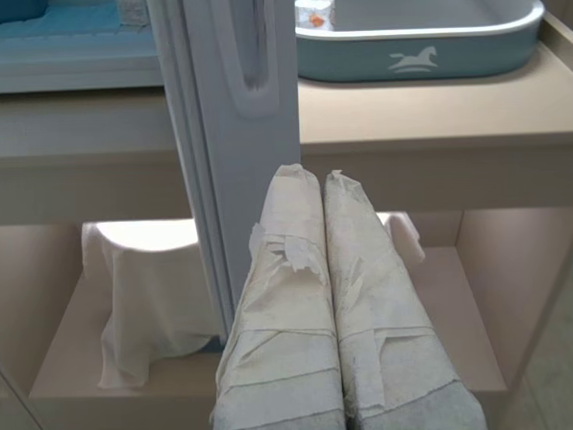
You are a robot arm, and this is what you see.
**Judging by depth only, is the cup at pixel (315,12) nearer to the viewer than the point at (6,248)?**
yes

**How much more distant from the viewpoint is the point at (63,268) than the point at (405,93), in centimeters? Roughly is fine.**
41 centimetres

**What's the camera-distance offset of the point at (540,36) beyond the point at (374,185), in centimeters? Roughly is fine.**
12 centimetres

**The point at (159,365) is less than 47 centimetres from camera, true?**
no

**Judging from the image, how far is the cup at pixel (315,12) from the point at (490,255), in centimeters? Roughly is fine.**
52 centimetres

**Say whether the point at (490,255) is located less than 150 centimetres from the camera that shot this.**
yes

